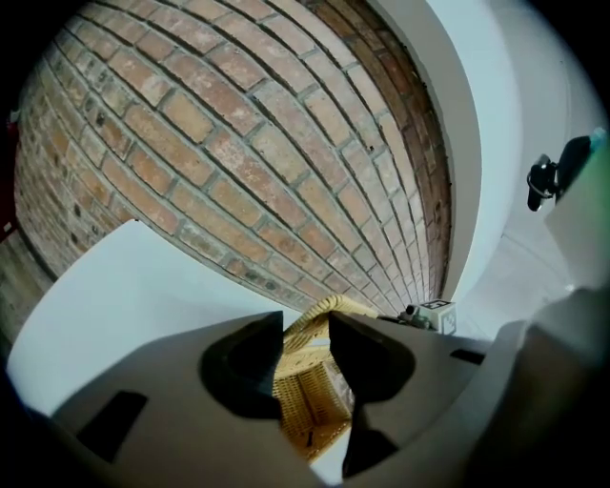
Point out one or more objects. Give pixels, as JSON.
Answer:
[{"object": "box", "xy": [310, 410]}]

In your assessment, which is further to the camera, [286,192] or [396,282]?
[396,282]

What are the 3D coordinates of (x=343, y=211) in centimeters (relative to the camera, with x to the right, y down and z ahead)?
(8.7, -7.1, 31.6)

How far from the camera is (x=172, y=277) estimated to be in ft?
0.648

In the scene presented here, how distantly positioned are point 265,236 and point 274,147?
0.172 meters

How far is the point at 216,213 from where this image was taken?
242 mm

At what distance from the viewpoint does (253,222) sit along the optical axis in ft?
0.891

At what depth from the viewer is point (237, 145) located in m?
0.199

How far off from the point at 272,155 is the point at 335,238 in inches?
8.95

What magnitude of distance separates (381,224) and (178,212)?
18.67 inches

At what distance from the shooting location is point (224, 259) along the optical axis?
291 millimetres

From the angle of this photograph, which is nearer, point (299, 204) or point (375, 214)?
point (299, 204)

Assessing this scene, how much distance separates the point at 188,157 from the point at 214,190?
7.4cm

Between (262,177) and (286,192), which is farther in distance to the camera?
(286,192)

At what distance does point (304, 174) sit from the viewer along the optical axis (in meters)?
0.255

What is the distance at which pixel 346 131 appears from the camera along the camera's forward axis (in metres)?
0.231

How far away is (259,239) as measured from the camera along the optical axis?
0.963ft

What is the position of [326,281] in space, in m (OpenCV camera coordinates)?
(0.063, 0.115, 0.414)
